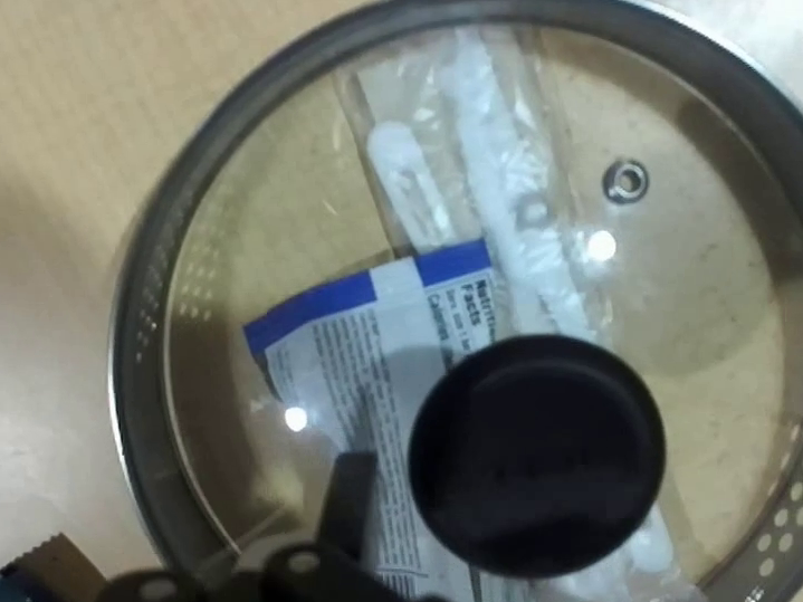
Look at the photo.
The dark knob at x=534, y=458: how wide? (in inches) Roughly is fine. 2
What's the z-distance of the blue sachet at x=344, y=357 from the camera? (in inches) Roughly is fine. 9
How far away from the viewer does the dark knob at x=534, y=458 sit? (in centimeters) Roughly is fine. 17
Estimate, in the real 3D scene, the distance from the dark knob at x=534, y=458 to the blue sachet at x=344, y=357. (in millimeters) 75
